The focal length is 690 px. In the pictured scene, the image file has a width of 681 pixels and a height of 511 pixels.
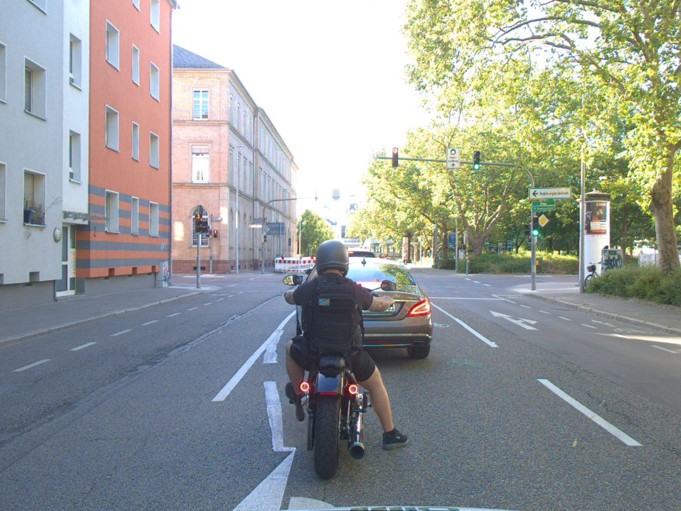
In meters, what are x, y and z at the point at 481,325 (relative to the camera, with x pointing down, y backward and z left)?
(1.45, -14.95, -3.09)

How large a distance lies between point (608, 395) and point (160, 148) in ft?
83.6

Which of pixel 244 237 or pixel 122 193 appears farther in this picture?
pixel 244 237

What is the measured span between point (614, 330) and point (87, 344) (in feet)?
34.4

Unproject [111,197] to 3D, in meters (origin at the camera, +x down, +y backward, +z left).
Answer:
(-1.96, -24.77, 8.12)

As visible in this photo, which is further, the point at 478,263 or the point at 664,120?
the point at 478,263

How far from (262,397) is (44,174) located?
14.0 meters

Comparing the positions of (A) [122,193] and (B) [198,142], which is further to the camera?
(B) [198,142]

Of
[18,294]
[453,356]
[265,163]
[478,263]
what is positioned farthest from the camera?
[265,163]

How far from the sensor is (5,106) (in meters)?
16.7

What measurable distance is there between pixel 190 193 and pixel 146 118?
20838mm

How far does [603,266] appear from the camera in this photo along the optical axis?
26.8m

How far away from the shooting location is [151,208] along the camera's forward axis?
2885 centimetres

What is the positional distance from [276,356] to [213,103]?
40681 millimetres

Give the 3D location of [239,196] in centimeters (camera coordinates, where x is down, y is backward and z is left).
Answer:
(-432, -5362, 778)

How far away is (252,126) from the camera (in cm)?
6003

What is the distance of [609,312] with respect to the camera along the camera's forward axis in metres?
18.5

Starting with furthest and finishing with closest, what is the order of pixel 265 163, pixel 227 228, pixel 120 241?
pixel 265 163 > pixel 227 228 > pixel 120 241

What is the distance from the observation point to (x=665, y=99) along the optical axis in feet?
67.3

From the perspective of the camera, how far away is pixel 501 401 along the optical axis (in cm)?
716

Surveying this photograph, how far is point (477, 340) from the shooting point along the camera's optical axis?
12133 mm

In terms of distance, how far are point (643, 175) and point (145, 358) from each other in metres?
17.3

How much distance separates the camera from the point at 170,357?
34.3 ft
